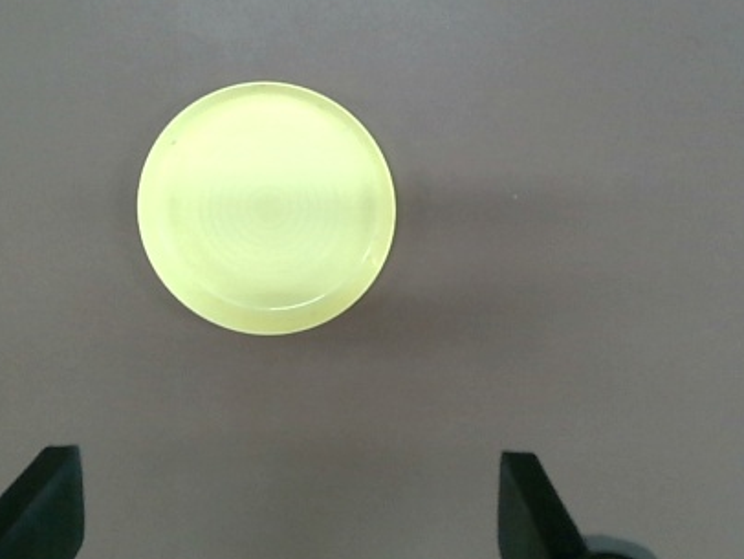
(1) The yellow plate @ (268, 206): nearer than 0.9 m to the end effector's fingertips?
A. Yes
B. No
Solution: A
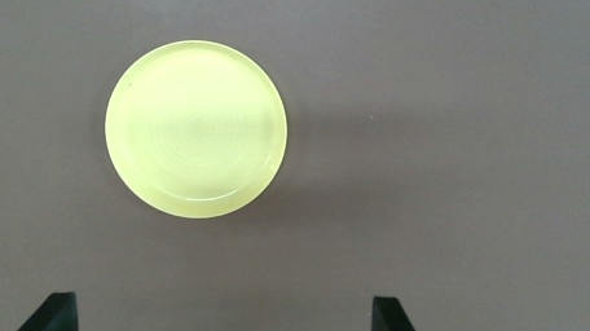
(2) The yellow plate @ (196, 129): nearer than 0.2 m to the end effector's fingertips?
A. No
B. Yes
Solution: A
